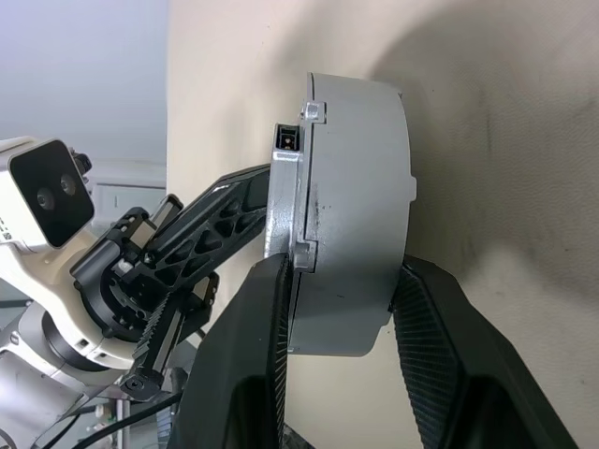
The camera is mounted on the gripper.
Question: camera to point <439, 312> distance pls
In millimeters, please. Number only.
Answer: 68

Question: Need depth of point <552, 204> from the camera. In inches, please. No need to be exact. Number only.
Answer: 4

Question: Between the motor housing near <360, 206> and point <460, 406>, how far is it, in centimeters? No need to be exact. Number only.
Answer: 4

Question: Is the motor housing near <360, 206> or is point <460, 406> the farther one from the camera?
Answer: motor housing near <360, 206>

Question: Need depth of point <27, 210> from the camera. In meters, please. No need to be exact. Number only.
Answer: 0.14

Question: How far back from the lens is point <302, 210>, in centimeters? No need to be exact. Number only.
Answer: 8

